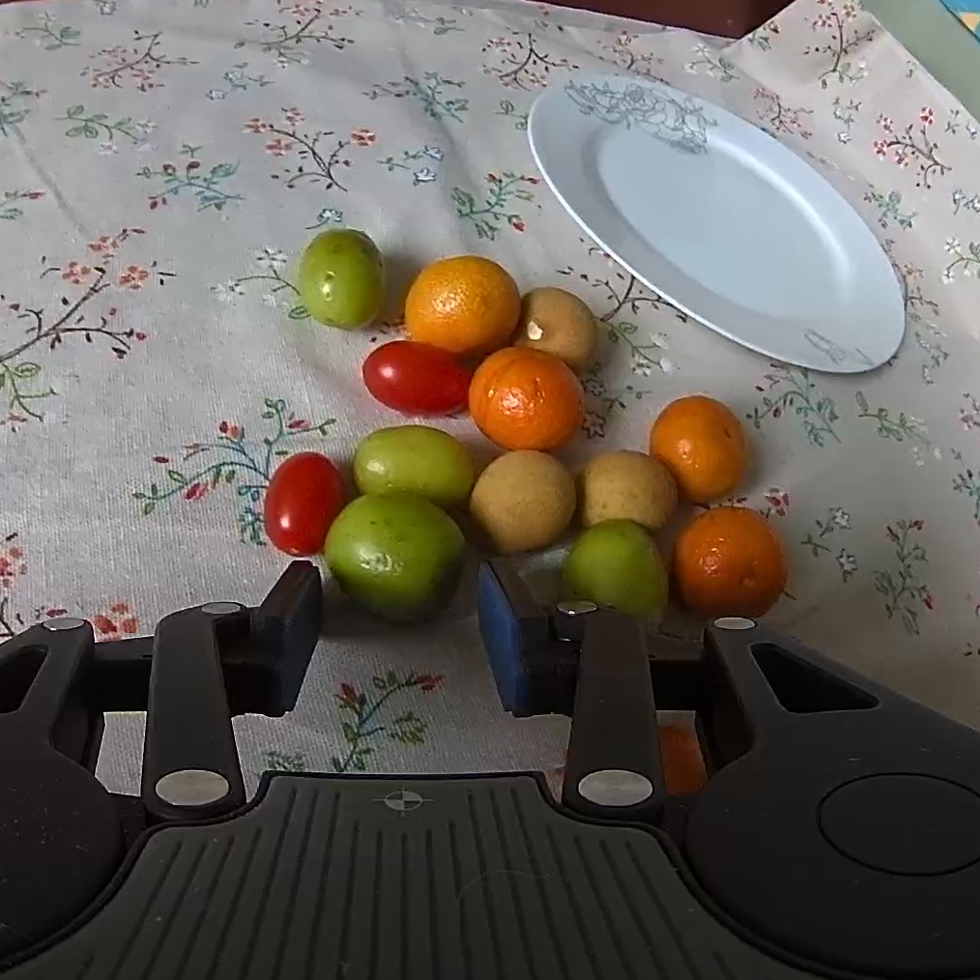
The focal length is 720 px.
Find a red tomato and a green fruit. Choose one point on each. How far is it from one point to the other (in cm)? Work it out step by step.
Red tomato: pixel (304, 497), depth ≈ 17.0 cm
Green fruit: pixel (390, 549), depth ≈ 15.5 cm
Gap across the image ≈ 2.3 cm
Depth gap = 17.0 − 15.5 = 1.5 cm
Distance = √(gap across the image² + depth gap²) = √(2.3² + 1.5²) = 2.7 cm
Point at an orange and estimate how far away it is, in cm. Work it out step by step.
Location: (525, 396)
Edges: (469, 397), (582, 400)
Size in the image = √((582 − 469)² + (400 − 397)²) = 113 px
Physical size ≈ 3.1 cm
Distance = focal length × physical size ÷ size in the image = 720 × 3.1 ÷ 113 = 19.8 cm
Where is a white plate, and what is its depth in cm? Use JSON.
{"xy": [691, 196], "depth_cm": 31.2}
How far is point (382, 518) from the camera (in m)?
0.158
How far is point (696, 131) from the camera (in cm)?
35.0
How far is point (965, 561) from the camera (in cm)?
21.9
